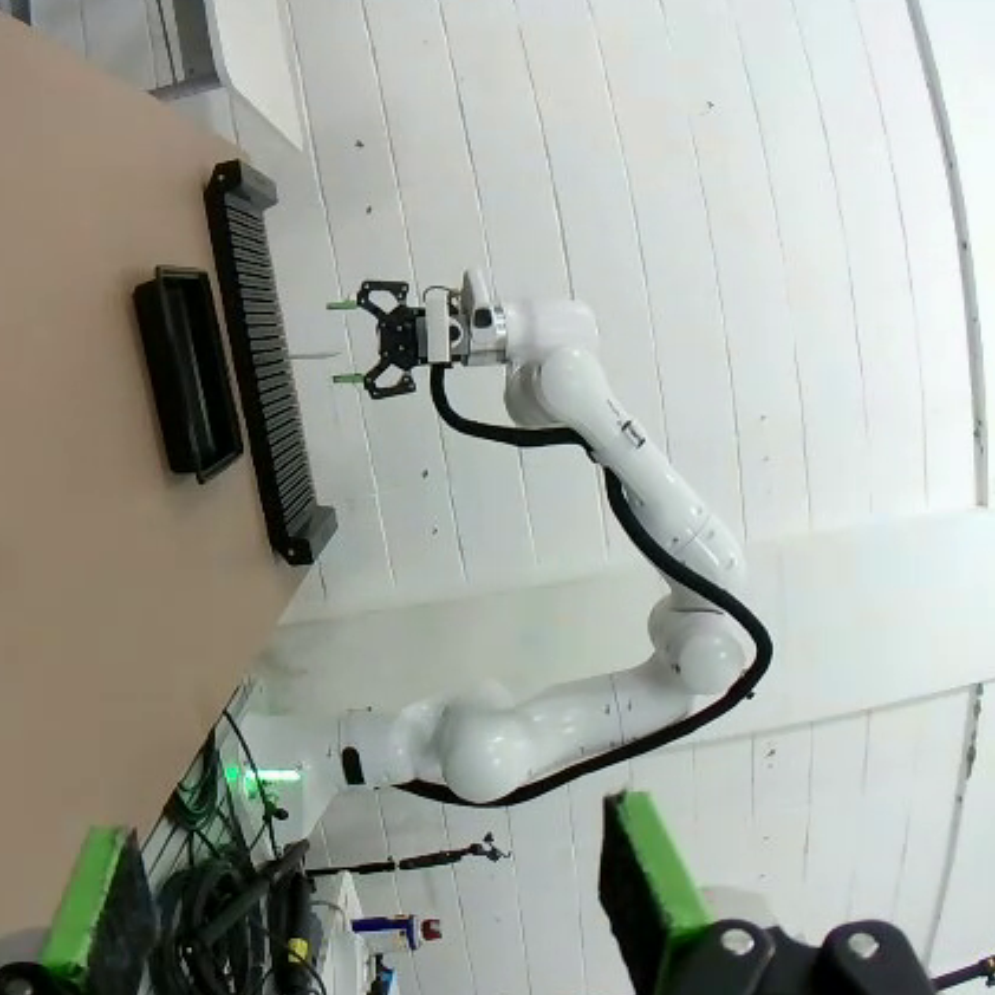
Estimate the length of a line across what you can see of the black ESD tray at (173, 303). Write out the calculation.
Real size ≈ 19.0 cm
Opposite edges: (167, 269), (209, 477)
Apparent size = √((209 − 167)² + (477 − 269)²) = 212 px
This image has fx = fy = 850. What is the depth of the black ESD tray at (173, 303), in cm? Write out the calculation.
Distance from the camera = focal length × real size ÷ apparent size = 850 × 19.0 ÷ 212 = 76.2 cm
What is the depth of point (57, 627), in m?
0.50
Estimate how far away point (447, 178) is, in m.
1.93
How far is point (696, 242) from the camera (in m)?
1.88
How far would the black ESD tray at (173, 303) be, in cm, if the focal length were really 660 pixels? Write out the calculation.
Distance from the camera = focal length × real size ÷ apparent size = 660 × 19.0 ÷ 212 = 59.2 cm
